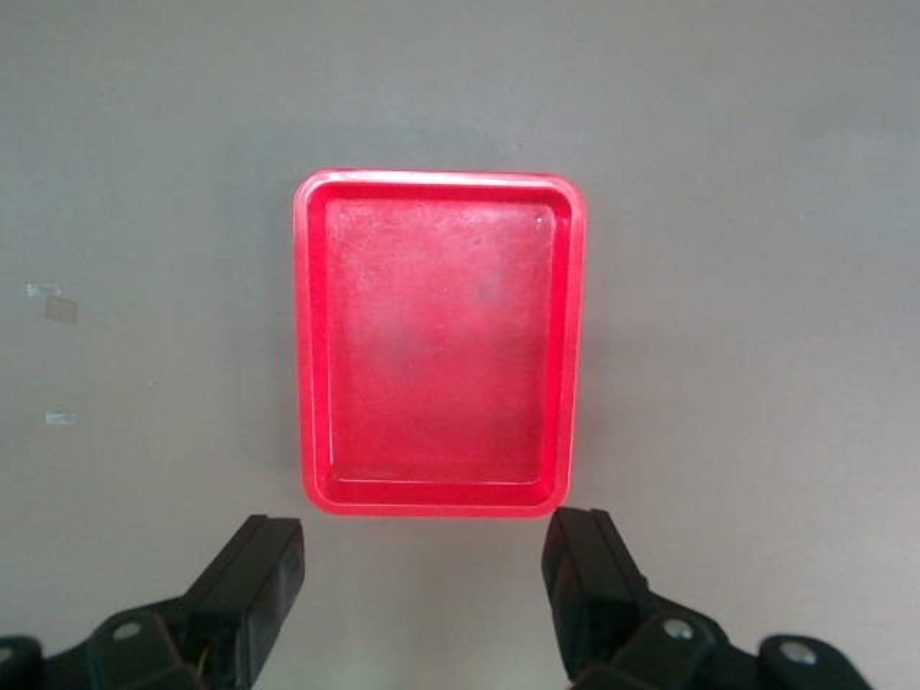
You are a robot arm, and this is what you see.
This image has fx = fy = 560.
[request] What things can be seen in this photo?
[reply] A red tray, two black gripper fingers and a few small bits of tape on a grey surface.
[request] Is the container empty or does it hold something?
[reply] Empty
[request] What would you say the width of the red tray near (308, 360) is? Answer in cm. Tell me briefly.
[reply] It's about 26.4 cm across.
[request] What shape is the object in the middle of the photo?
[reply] It is a rectangle with rounded corners.
